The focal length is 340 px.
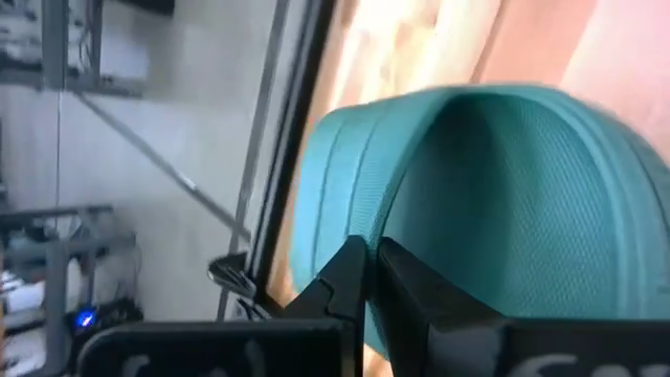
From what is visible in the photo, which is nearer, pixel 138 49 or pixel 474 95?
pixel 474 95

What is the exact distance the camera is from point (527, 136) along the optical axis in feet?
0.377

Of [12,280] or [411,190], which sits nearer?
[411,190]

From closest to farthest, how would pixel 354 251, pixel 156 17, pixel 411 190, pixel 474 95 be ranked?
pixel 354 251 → pixel 474 95 → pixel 411 190 → pixel 156 17

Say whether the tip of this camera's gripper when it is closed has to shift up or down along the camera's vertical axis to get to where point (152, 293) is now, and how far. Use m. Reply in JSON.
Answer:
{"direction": "down", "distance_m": 0.754}

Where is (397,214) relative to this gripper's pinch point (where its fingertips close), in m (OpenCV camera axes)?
(0.016, -0.009, 0.038)

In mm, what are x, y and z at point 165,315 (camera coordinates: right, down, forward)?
(-1239, 891, 2419)

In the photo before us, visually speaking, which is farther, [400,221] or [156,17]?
[156,17]

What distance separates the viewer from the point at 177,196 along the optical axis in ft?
7.138

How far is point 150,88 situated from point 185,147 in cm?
61.3

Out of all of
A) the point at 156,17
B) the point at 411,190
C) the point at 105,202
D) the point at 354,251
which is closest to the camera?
the point at 354,251

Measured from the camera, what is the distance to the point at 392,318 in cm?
7.9

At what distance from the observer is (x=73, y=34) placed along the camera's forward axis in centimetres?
216.7

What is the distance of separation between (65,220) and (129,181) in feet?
2.258

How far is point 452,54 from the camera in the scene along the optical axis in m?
0.226

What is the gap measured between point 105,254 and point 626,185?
3438mm

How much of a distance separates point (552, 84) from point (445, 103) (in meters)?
0.124

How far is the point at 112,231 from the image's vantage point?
2.787 meters

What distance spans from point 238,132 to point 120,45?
1.587 meters

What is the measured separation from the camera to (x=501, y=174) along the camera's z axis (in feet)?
0.410

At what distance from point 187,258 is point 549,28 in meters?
2.302

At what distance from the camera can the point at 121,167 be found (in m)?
2.731

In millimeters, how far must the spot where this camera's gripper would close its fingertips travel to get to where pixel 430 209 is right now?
46

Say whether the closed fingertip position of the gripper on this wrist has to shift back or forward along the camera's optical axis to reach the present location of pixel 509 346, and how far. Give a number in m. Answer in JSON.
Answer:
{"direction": "back", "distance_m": 0.074}

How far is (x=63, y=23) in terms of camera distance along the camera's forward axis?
2041mm

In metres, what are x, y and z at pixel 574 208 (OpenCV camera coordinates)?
(0.075, 0.005, 0.106)

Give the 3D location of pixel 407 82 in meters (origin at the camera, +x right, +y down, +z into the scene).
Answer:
(0.051, -0.080, 0.248)
